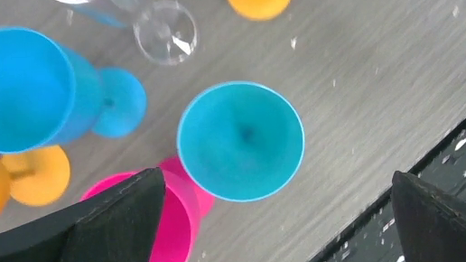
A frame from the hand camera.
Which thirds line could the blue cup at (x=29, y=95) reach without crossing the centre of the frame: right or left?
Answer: left
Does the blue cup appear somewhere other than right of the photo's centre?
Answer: yes
